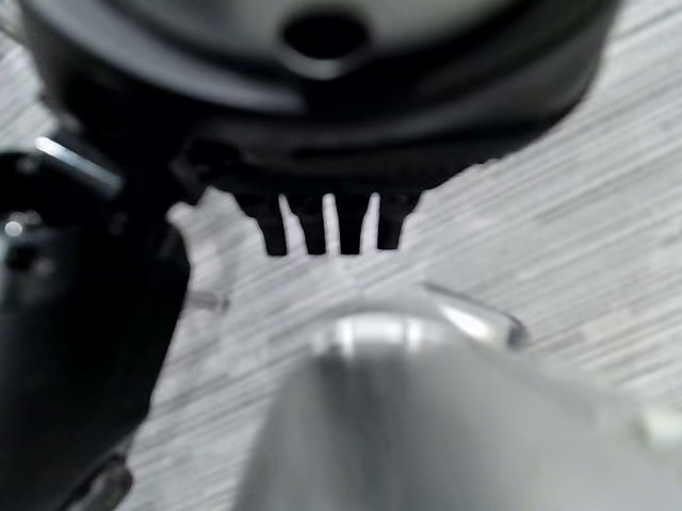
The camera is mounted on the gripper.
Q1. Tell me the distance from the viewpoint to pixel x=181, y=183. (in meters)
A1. 0.066 m

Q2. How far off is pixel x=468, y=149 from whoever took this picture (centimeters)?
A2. 6.5 cm

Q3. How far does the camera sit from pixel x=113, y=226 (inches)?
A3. 2.5 in

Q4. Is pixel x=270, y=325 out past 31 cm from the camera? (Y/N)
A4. Y

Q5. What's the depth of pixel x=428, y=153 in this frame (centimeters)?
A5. 6.4 cm

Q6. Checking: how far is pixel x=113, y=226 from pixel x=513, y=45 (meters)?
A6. 0.077 m

